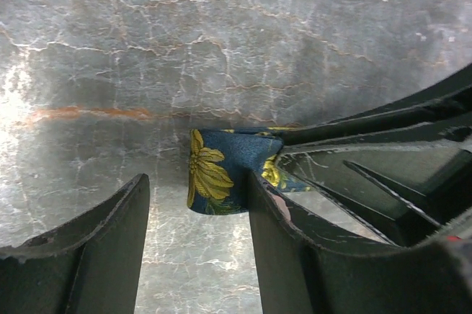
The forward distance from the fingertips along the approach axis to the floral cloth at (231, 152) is 0.4 in.
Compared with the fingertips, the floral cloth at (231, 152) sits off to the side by 0.6 in right.
